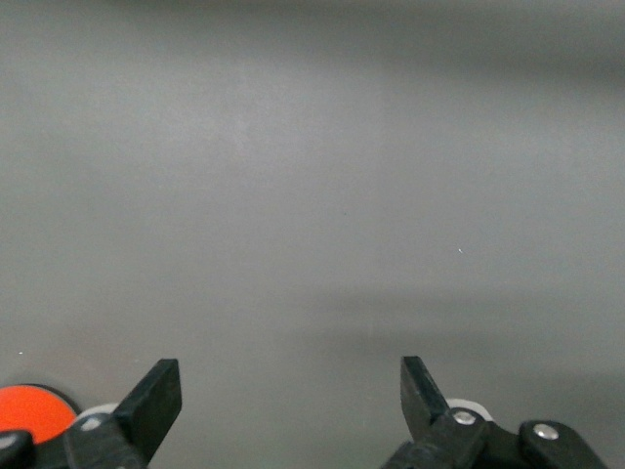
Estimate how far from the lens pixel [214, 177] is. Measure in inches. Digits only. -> 22.7
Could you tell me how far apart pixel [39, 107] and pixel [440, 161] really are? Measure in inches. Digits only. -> 24.0
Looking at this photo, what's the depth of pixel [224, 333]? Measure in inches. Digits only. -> 23.8
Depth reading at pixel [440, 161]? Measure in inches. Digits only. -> 22.8
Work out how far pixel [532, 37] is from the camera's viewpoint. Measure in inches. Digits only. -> 22.0
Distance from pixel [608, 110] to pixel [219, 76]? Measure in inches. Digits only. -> 23.4
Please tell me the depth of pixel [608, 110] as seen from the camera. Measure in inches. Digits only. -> 22.6
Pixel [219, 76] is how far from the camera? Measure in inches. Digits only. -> 22.0
